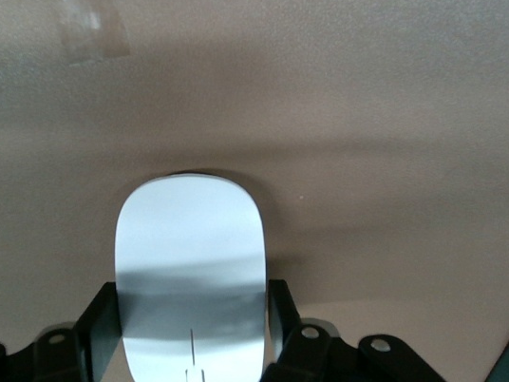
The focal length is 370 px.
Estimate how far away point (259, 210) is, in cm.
15.4
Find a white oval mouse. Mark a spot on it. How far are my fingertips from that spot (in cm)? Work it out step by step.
Where the fingertips would meet: at (196, 297), depth ≈ 16.4 cm
White oval mouse: at (190, 243), depth ≈ 14.3 cm
Ahead = object depth − fingertip depth = 14.3 − 16.4 = -2.1 cm
Right of the fingertips ≈ -0.1 cm
Down from the fingertips ≈ -2.9 cm
Total distance = √(ahead² + right² + down²) = √((-2.1)² + (-0.1)² + (-2.9)²) = 3.6 cm
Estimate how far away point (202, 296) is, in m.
0.146
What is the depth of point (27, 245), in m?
0.160
